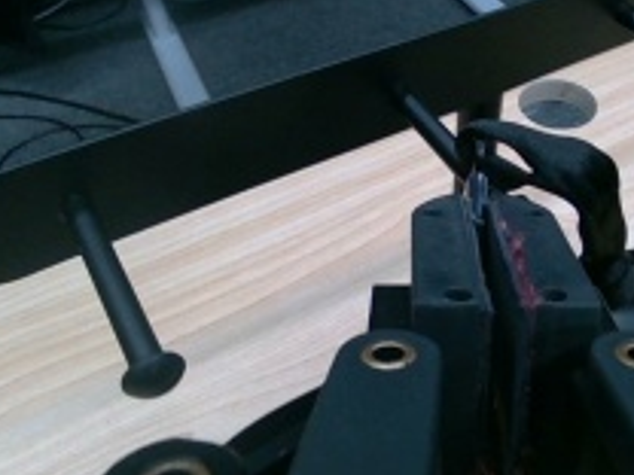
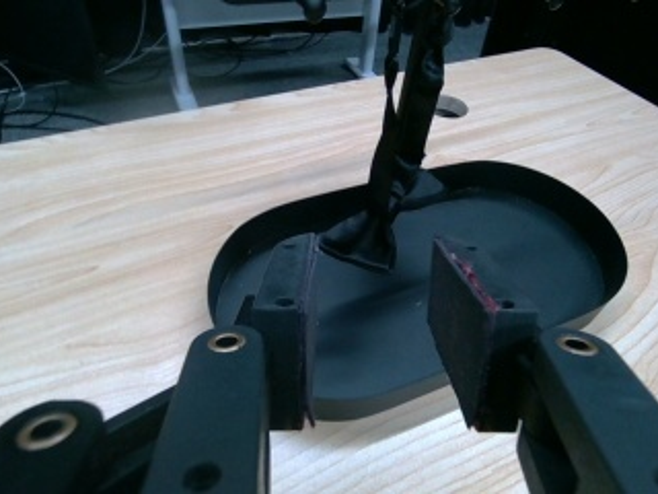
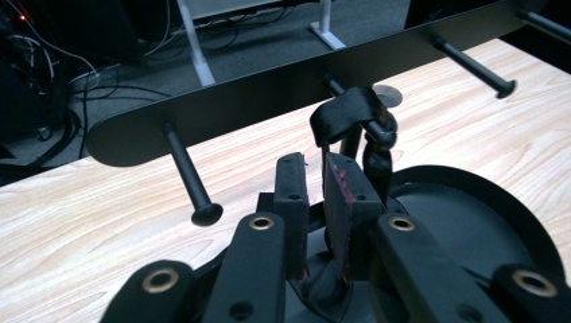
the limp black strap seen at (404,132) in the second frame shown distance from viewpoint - 25.2cm
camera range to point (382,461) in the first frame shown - 5.7cm
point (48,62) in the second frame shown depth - 145.6cm
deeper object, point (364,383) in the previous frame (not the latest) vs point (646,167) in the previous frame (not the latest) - point (646,167) in the previous frame (not the latest)
